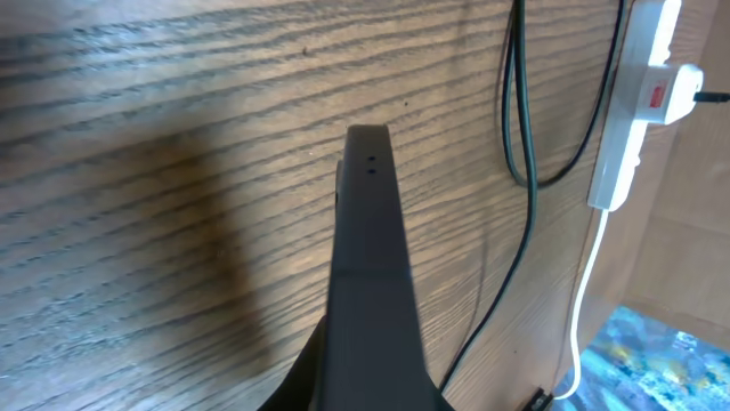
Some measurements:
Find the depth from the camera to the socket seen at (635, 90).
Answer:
34.2 cm.
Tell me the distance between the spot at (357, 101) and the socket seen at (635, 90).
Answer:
32.3 cm.
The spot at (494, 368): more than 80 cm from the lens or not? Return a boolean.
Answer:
False
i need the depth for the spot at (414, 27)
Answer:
16.4 cm.
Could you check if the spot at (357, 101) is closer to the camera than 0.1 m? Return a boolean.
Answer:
False
